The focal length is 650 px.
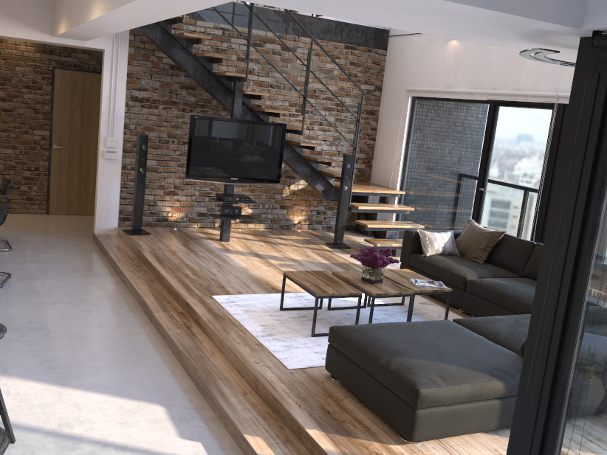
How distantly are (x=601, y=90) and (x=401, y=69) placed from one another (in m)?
7.32

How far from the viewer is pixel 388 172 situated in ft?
30.8

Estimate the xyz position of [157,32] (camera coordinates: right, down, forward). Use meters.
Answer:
(-1.68, -2.26, 7.54)

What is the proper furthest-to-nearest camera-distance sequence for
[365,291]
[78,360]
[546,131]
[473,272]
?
[546,131] → [473,272] → [365,291] → [78,360]

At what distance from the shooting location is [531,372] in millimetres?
2285

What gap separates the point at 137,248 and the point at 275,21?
3060mm

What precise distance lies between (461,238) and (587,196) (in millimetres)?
4885

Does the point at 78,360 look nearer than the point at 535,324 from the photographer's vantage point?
No

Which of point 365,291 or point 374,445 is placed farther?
point 365,291

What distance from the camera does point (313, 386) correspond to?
4.16 m

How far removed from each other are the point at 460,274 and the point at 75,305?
11.6 feet

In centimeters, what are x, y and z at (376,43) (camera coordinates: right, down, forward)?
(104, -263, 936)

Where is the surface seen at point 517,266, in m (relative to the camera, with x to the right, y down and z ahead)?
(2.09, 0.38, 6.44)

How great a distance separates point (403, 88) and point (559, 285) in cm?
724

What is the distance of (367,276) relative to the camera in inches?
216

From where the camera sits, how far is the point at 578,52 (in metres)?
2.13

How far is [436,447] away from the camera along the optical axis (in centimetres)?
356

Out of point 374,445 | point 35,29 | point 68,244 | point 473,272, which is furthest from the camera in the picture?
point 68,244

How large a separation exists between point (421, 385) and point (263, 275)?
11.1ft

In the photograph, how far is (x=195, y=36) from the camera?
7305mm

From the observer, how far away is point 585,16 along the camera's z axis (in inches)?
76.9

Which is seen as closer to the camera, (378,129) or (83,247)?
(83,247)

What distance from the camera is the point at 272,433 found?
3.71 m
